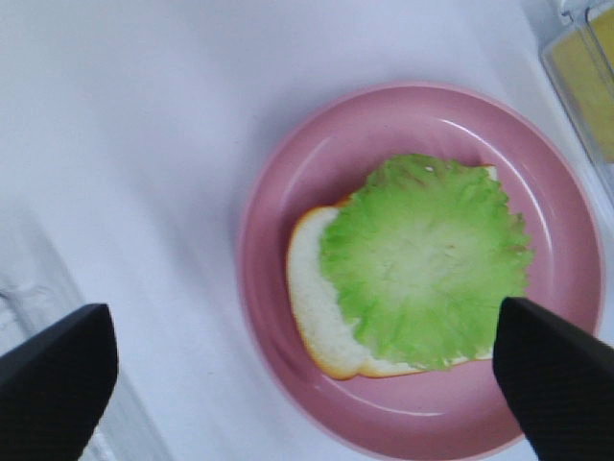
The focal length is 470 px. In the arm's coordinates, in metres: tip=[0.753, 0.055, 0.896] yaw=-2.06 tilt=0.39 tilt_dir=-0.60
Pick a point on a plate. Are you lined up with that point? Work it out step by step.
Plate: pixel (434, 415)
Spot straight below the gripper: (287, 272)
Gap right in the image ≈ 0.089 m
Gap up in the image ≈ -0.085 m
Image right, in the arm's axes = (cos(yaw), sin(yaw)) = (cos(-2.06), sin(-2.06)) = (-0.470, -0.883)
Image up, in the arm's axes = (-sin(yaw), cos(yaw)) = (0.883, -0.470)
Move = gap right · image right + gap up · image up = 0.089 · (-0.470, -0.883) + (-0.085) · (0.883, -0.470) = (-0.117, -0.039) m
New position = tip + move = (0.753, 0.055) + (-0.117, -0.039) = (0.636, 0.016) m
Distance to move = √((-0.117)² + (-0.039)²) = 0.123 m
Lined up (within 0.02 m)? 0.123 ≥ 0.02, so no
